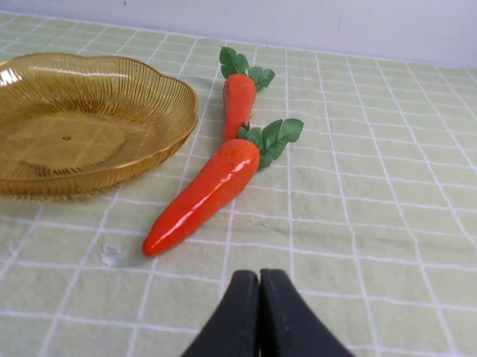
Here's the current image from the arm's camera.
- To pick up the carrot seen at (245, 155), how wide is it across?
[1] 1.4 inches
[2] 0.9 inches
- [1]
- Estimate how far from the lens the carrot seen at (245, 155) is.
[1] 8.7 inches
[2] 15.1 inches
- [2]
